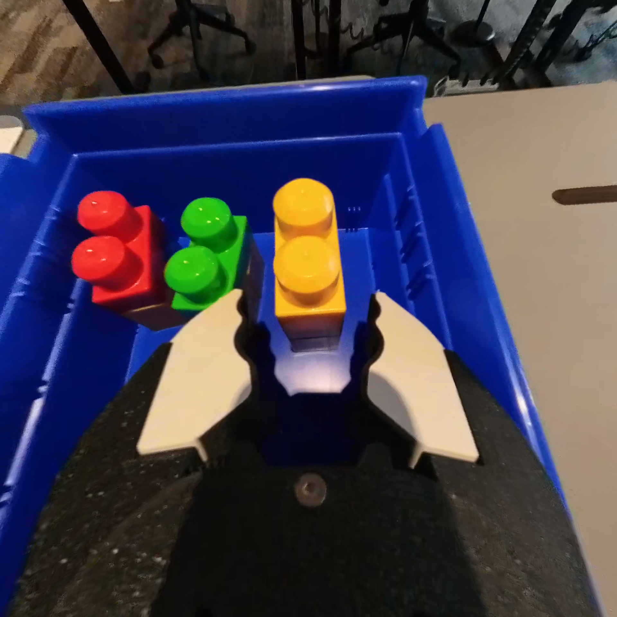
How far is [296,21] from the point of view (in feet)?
4.16

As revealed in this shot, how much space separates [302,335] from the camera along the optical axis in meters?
0.14

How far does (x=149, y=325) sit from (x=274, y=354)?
0.300 feet

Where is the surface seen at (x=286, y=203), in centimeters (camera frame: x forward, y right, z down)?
(11.3, -1.0, -4.6)

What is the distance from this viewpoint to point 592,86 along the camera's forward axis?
0.32m

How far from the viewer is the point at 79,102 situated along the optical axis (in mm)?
137

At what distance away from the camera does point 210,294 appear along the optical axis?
5.35 inches

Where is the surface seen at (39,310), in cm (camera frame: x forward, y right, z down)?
(13.5, -14.1, 0.1)

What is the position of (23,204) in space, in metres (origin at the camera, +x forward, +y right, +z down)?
(0.132, -0.146, -0.053)

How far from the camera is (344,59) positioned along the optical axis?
5.259 ft

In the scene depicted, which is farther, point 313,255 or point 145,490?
point 313,255

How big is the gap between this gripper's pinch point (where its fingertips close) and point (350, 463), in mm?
111

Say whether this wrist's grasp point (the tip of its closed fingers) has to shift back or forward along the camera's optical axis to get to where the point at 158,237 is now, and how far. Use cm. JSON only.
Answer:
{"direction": "forward", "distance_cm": 2.7}

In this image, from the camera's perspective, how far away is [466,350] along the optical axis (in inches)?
3.85

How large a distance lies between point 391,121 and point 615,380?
0.24m

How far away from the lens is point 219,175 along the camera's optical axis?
0.572 ft

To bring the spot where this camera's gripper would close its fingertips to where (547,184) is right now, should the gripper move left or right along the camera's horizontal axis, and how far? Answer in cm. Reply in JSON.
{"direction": "right", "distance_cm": 24.3}

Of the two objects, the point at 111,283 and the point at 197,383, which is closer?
the point at 197,383

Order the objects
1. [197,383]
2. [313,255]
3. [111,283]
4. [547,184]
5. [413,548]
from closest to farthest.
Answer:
[413,548] < [197,383] < [313,255] < [111,283] < [547,184]

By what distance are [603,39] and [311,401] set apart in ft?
8.63

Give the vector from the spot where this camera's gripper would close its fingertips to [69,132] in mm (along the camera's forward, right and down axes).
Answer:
(4, -135, -89)

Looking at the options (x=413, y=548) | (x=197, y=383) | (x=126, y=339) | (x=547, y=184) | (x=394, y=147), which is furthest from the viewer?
(x=547, y=184)

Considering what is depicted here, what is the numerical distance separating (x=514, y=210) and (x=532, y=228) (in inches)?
0.91

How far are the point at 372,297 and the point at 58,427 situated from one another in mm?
179

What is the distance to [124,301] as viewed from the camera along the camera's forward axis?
0.15 m

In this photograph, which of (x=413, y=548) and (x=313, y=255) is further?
(x=313, y=255)

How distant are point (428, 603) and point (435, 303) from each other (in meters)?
0.10
